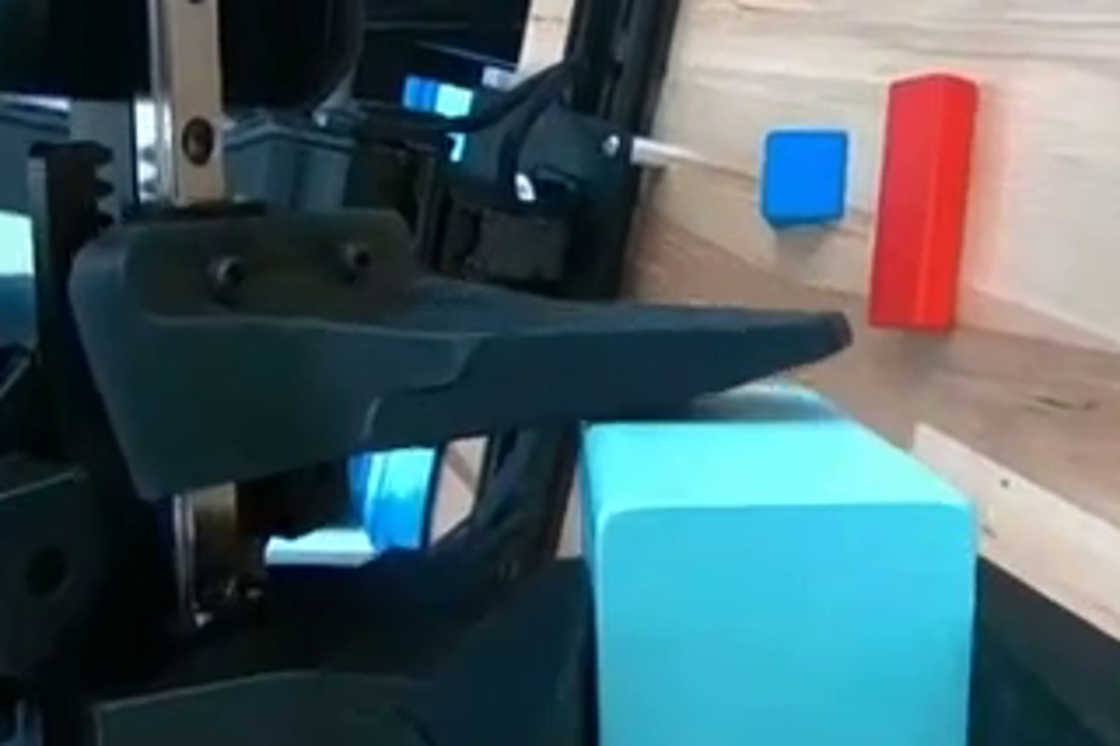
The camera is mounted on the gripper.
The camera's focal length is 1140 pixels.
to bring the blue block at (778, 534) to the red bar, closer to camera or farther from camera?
farther

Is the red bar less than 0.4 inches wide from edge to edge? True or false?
false

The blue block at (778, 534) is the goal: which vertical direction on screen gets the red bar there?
down

